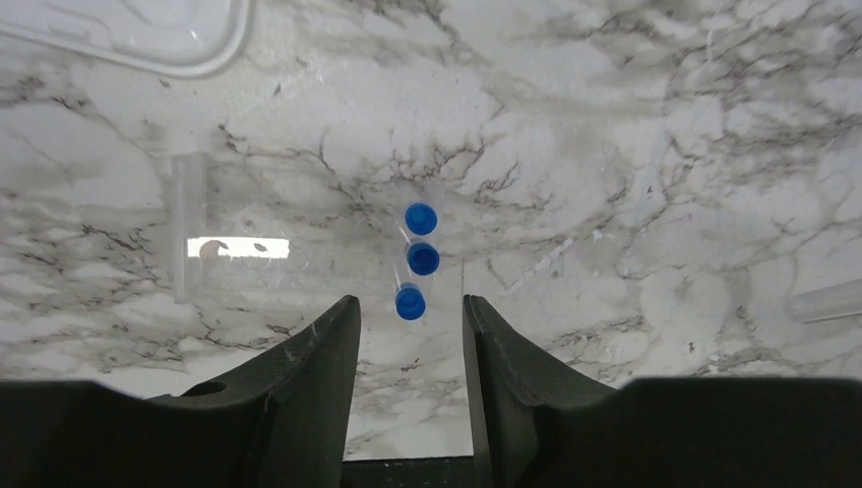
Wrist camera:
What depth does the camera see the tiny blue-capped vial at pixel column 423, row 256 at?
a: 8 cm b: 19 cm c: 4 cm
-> b: 19 cm
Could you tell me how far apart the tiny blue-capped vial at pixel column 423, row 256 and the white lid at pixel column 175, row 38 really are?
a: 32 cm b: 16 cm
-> b: 16 cm
